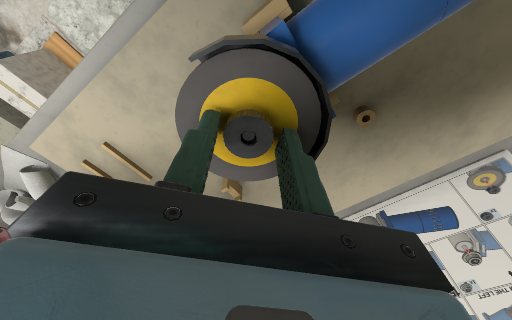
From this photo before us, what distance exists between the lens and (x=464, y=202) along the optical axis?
0.997 feet

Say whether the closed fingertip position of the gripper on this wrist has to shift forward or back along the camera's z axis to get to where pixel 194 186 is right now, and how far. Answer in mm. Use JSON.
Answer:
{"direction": "back", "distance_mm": 66}

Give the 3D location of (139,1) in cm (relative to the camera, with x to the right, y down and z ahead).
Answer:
(-10.4, -14.1, 20.0)

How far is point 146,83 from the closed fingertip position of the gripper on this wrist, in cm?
14.7

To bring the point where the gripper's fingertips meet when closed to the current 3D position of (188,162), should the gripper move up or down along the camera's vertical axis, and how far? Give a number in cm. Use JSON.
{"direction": "down", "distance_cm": 2.0}

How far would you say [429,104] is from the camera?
9.85 inches

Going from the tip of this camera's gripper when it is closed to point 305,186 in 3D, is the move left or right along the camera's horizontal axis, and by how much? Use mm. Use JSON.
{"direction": "right", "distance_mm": 27}

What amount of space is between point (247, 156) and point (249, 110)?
31mm

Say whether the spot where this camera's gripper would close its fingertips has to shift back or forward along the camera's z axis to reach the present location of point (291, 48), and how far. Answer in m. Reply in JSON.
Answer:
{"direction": "back", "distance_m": 0.022}

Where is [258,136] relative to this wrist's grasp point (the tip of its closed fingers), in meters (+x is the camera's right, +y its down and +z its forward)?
(0.006, 0.004, -0.008)

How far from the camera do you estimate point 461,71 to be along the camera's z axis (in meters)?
0.230

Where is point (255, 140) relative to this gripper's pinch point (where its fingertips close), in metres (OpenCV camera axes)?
(0.004, 0.006, -0.004)

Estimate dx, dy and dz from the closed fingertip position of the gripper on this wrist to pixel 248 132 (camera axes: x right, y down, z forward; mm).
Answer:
(0, 1, -5)

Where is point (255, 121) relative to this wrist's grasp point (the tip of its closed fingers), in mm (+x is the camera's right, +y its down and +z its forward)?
(4, -5, -15)

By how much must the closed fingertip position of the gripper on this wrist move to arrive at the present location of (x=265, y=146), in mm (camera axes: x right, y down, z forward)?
(11, 10, -4)

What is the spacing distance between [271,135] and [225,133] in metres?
0.029

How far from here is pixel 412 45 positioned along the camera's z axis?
21.4 centimetres

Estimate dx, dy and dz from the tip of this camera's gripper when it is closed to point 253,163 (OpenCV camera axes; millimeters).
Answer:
(3, 21, 23)

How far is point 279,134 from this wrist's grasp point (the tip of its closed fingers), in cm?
2.3
